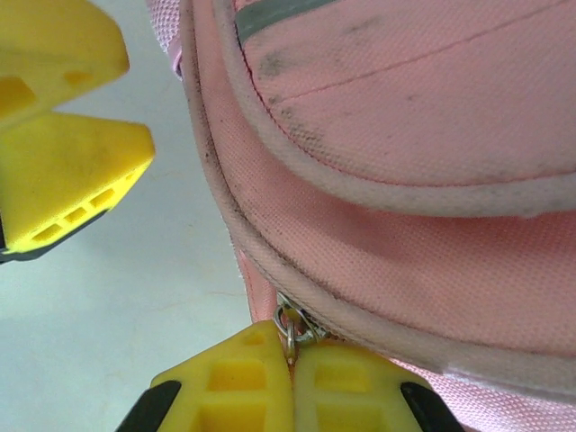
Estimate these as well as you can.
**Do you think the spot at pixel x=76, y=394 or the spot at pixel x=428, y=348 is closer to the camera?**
spot at pixel x=428, y=348

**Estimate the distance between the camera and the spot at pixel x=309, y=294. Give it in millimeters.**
78

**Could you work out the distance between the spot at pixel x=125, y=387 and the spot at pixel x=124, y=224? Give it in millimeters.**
108

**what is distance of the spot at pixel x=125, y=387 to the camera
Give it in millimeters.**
227

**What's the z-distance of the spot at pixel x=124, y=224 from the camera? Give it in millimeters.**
249

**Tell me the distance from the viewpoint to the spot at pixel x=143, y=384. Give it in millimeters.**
221

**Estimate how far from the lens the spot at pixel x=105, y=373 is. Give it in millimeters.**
237

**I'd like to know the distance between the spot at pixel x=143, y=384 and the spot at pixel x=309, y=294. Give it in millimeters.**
194

